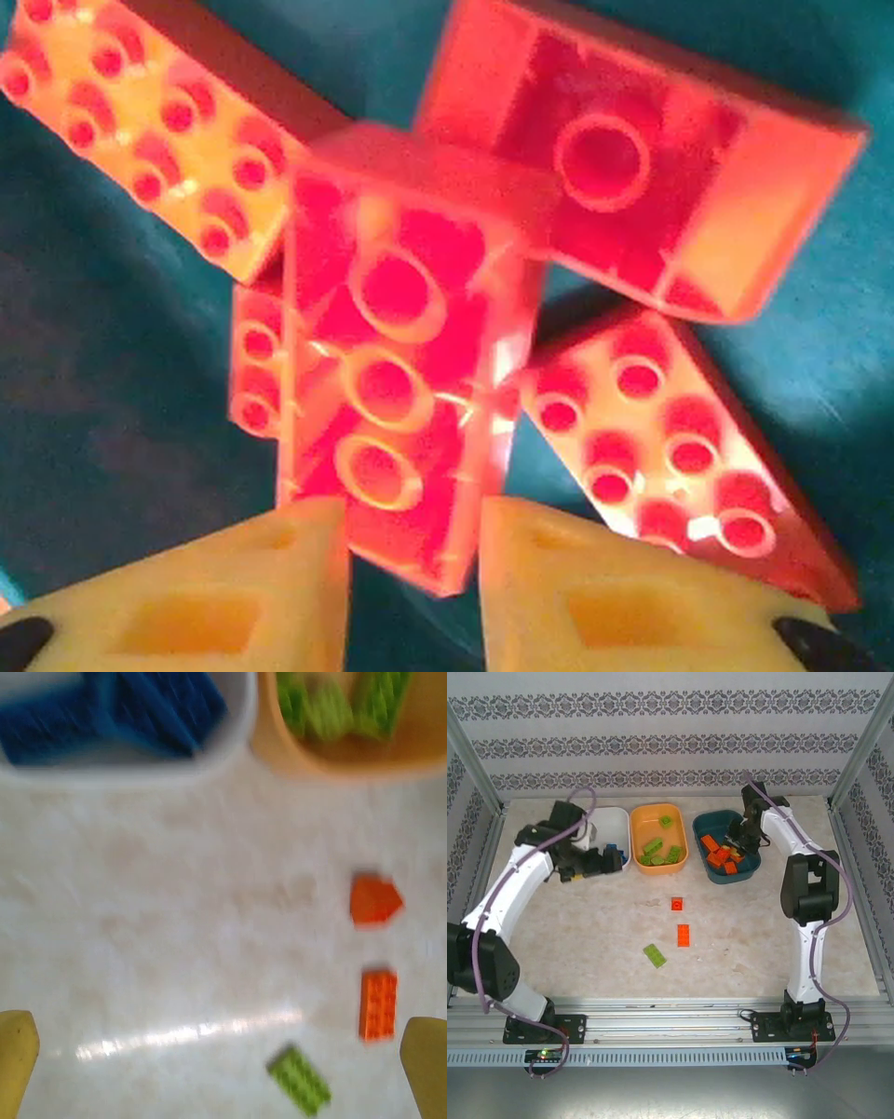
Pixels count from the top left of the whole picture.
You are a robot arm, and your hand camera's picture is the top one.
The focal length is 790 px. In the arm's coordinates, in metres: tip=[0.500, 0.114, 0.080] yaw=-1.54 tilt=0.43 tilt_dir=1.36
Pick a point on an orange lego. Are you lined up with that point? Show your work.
Orange lego: pixel (400, 349)
Where the gripper would land: (461, 459)
Error right in the picture ≈ -0.009 m
Error up in the picture ≈ 0.016 m
Picture right, in the arm's axes = (cos(yaw), sin(yaw)) = (cos(-1.54), sin(-1.54)) = (0.031, -1.000)
Picture up, in the arm's axes = (-sin(yaw), cos(yaw)) = (1.000, 0.031)
Move = error right · picture right + error up · picture up = -0.009 · (0.031, -1.000) + 0.016 · (1.000, 0.031) = (0.016, 0.009) m
New position = tip + move = (0.500, 0.114) + (0.016, 0.009) = (0.516, 0.123) m
Length of the move = √(0.016² + 0.009²) = 0.018 m
Lined up (within 0.02 m)? 0.018 < 0.02, so yes
